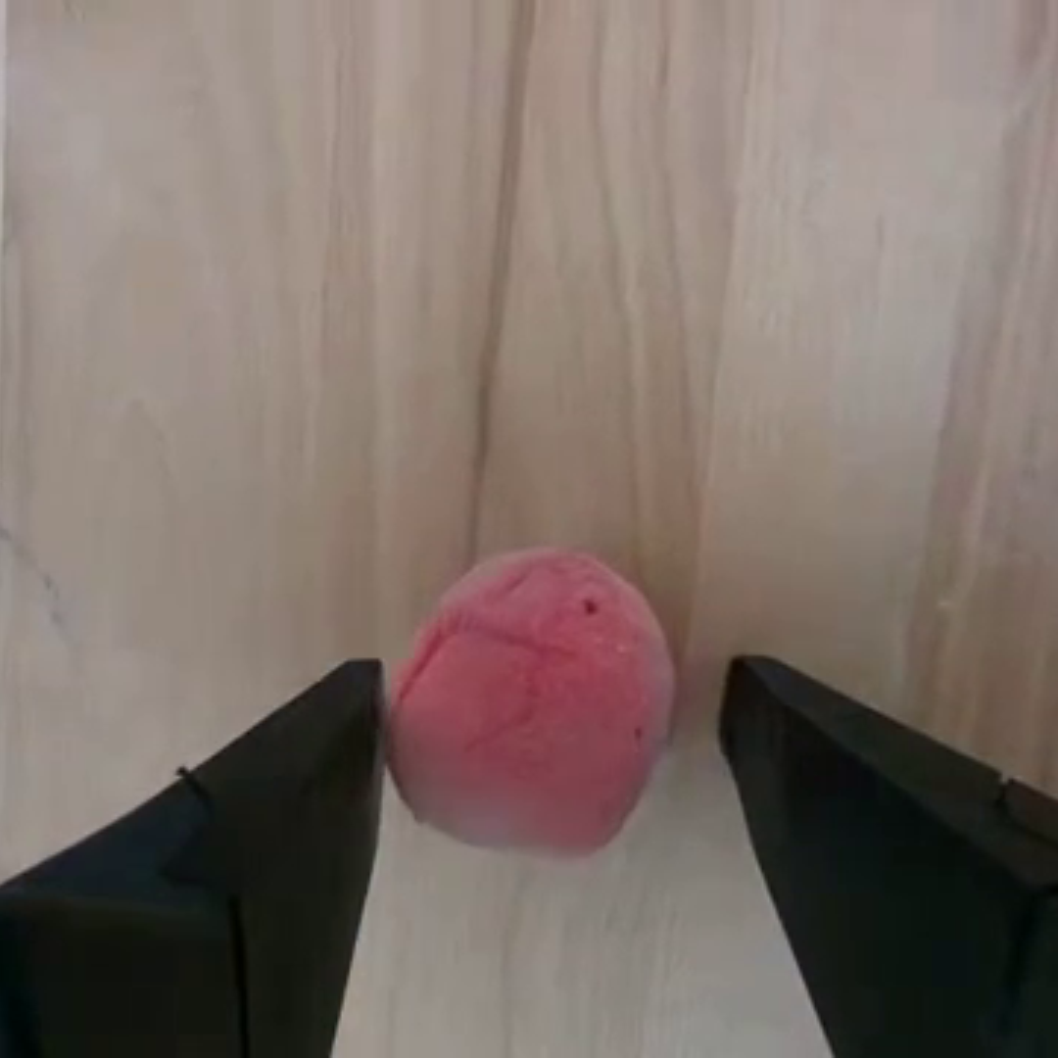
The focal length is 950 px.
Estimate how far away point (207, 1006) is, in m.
0.054
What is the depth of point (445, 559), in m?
0.114
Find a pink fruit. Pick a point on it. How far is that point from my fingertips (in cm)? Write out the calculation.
Where the fingertips would meet: at (556, 693), depth ≈ 10.9 cm
Pink fruit: at (533, 700), depth ≈ 9.4 cm
Forward = object depth - fingertip depth = 9.4 - 10.9 = -1.5 cm
Right of the fingertips ≈ -0.4 cm
Down from the fingertips ≈ -0.2 cm
Straight-line distance = √(forward² + right² + down²) = √((-1.5)² + (-0.4)² + (-0.2)²) = 1.6 cm
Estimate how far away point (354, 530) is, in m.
0.116
